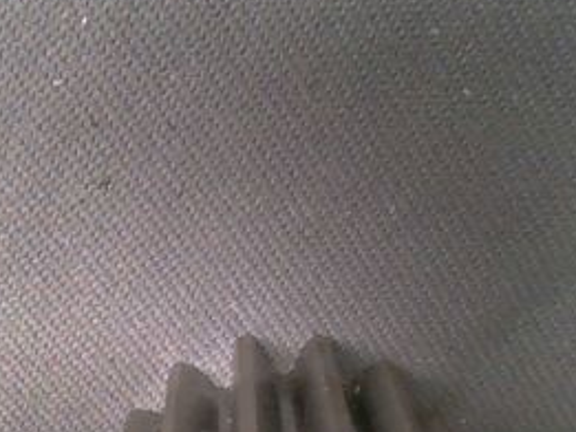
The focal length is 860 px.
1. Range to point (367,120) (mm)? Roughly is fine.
90 mm
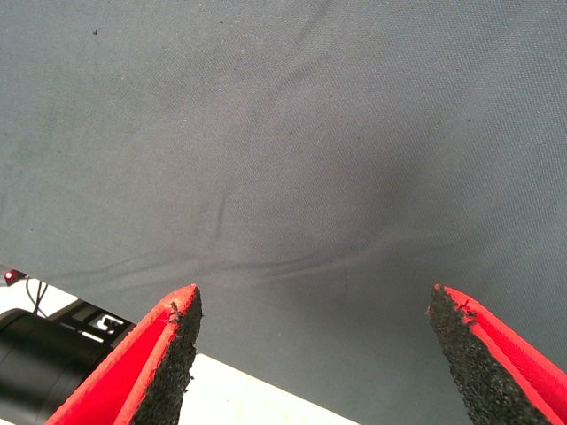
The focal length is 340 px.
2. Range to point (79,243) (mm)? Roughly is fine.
199 mm
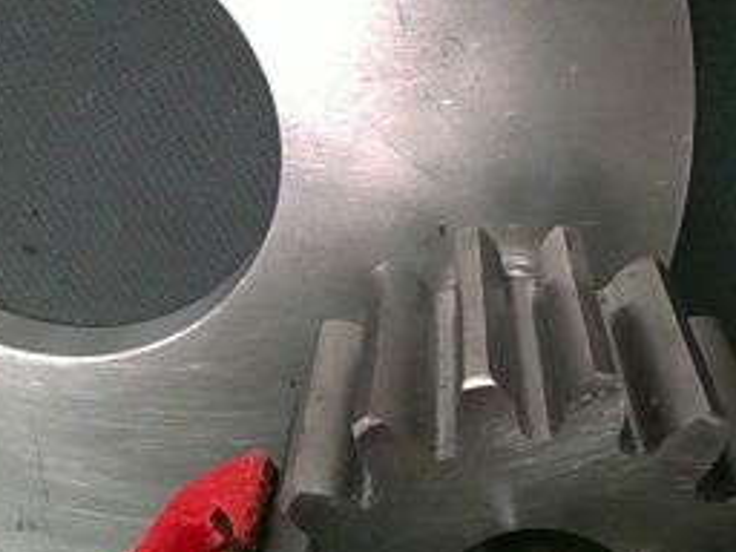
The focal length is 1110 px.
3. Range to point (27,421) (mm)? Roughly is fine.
132 mm
